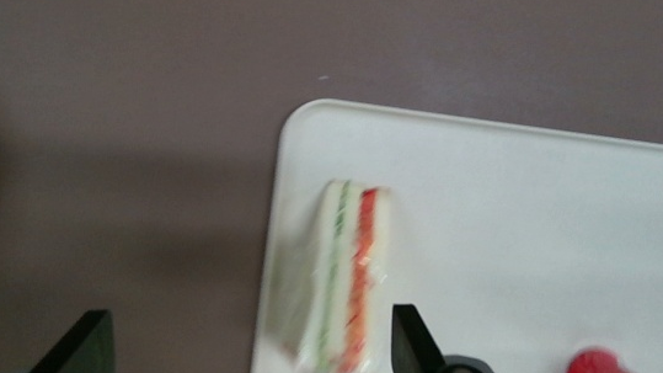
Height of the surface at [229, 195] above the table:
0.0 centimeters
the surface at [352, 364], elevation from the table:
10.3 centimeters
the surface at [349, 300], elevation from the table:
7.7 centimeters
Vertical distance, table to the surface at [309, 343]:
8.9 centimeters
